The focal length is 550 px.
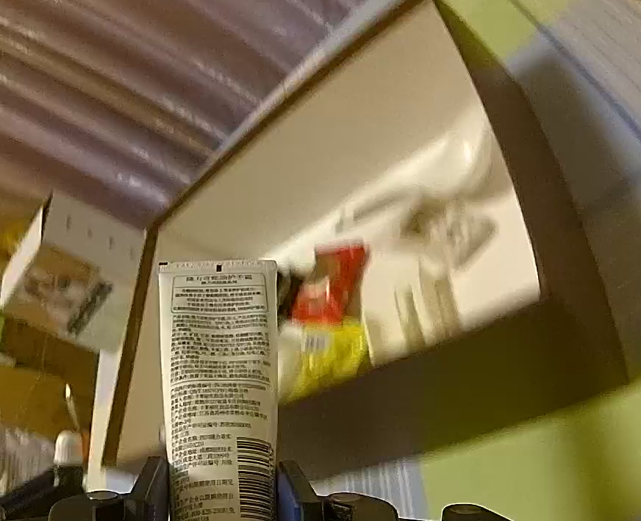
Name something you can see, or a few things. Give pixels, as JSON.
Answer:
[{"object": "box", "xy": [568, 245]}]

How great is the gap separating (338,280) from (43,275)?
1.347 feet

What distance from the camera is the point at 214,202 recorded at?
483mm

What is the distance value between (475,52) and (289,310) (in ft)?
0.824

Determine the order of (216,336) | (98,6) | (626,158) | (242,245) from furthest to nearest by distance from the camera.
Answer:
(98,6) > (242,245) > (626,158) > (216,336)

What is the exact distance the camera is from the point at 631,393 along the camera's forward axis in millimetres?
246

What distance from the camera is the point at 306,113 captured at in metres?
0.407

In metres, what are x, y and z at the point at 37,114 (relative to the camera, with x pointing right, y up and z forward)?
(-0.831, 0.473, 1.464)

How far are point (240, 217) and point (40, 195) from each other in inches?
57.73

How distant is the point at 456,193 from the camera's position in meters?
0.388

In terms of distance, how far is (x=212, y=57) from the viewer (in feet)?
4.951

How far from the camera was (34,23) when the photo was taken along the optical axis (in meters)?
1.291

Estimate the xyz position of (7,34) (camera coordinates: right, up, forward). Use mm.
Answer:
(-843, 684, 1283)

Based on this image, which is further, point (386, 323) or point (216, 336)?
point (386, 323)

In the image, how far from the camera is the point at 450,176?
1.318 feet

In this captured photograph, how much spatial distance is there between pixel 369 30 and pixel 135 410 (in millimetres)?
332

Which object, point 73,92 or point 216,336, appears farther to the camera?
point 73,92

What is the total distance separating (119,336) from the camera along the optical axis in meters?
0.710
